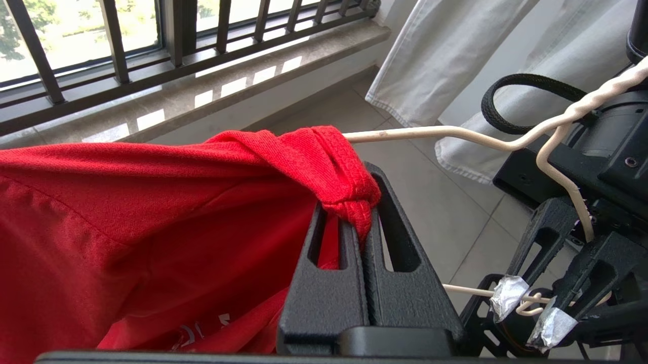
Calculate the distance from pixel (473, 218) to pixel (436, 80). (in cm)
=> 80.7
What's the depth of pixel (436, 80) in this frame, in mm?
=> 740
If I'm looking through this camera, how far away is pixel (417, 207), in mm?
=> 1288
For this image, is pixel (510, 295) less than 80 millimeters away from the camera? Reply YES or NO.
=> NO
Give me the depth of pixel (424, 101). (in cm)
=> 78.3
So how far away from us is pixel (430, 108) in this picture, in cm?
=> 78.7
